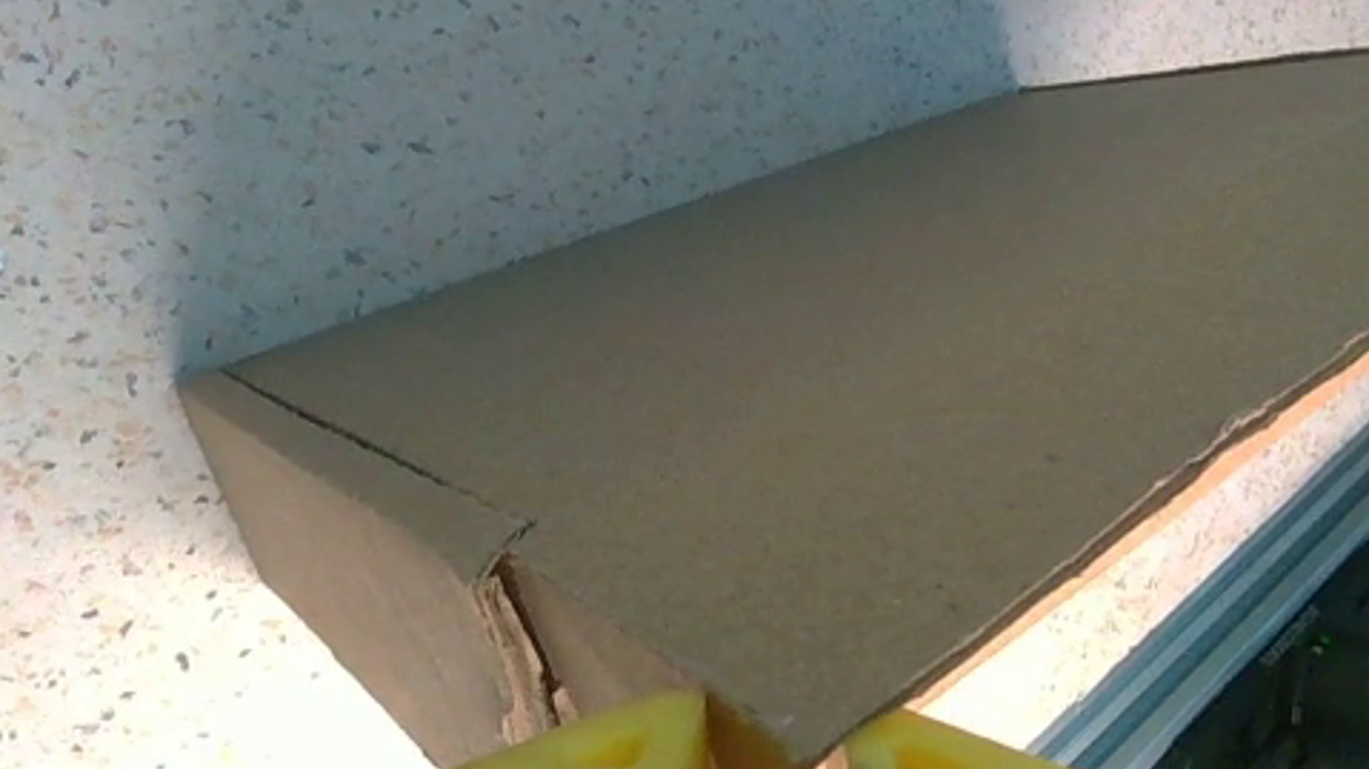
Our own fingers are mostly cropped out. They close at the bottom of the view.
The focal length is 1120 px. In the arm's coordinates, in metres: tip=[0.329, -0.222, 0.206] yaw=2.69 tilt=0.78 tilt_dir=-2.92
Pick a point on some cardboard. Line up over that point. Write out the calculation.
Cardboard: pixel (767, 447)
Going straight down, the gripper lands at: (766, 756)
Gap right in the picture: about 0.024 m
Gap up in the picture: about 0.022 m
Picture right, in the arm's axes = (cos(yaw), sin(yaw)) = (cos(2.69), sin(2.69)) = (-0.900, 0.436)
Picture up, in the arm's axes = (-sin(yaw), cos(yaw)) = (-0.436, -0.900)
Move = gap right * picture right + gap up * picture up = 0.024 * (-0.900, 0.436) + 0.022 * (-0.436, -0.900) = (-0.031, -0.009) m
Goal = tip + move = (0.329, -0.222) + (-0.031, -0.009) = (0.298, -0.231) m
Distance to move = sqrt((-0.031)^2 + (-0.009)^2) = 0.032 m
Lined up already (within 0.02 m)? 0.032 >= 0.02, so no
